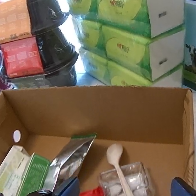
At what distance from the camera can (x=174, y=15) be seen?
330 millimetres

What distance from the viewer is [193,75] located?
0.443 metres

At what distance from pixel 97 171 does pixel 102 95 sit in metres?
0.132

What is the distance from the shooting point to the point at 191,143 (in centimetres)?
21.6

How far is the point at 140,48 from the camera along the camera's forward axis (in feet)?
1.159

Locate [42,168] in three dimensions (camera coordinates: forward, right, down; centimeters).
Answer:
(31.6, -8.7, 10.5)

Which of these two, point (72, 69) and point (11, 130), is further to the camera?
point (72, 69)

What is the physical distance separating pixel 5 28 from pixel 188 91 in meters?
0.398

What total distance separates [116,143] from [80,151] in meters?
0.081

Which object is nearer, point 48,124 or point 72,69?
point 48,124

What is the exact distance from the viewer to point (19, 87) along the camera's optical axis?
1.797ft

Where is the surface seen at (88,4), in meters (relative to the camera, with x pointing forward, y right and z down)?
(0.414, -0.023, -0.187)

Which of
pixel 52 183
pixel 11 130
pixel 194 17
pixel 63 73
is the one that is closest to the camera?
pixel 52 183

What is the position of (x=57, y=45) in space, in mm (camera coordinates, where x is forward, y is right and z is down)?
(479, -92, -118)

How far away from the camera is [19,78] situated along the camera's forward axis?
0.514 m

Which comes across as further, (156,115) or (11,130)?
(11,130)

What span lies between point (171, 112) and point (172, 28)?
0.473ft

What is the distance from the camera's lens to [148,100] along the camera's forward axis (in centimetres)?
31.6

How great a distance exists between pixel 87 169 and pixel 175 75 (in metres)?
0.244

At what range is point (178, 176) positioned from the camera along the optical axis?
0.321m

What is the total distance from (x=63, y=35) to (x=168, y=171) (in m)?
0.371

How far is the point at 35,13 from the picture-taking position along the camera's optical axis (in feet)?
1.383

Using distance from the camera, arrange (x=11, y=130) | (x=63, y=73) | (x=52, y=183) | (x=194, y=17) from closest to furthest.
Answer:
1. (x=52, y=183)
2. (x=194, y=17)
3. (x=11, y=130)
4. (x=63, y=73)
